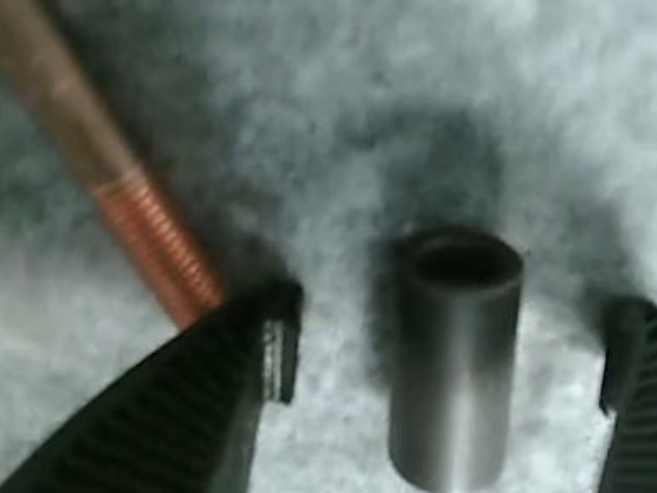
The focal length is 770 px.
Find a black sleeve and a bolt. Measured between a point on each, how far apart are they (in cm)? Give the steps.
Black sleeve: pixel (455, 317), depth ≈ 10.9 cm
Bolt: pixel (33, 71), depth ≈ 10.3 cm
Gap across the image ≈ 6.6 cm
Depth gap = 10.9 − 10.3 = 0.6 cm
Distance = √(gap across the image² + depth gap²) = √(6.6² + 0.6²) = 6.6 cm
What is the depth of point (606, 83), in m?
0.112
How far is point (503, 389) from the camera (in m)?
0.117
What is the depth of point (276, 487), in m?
0.143
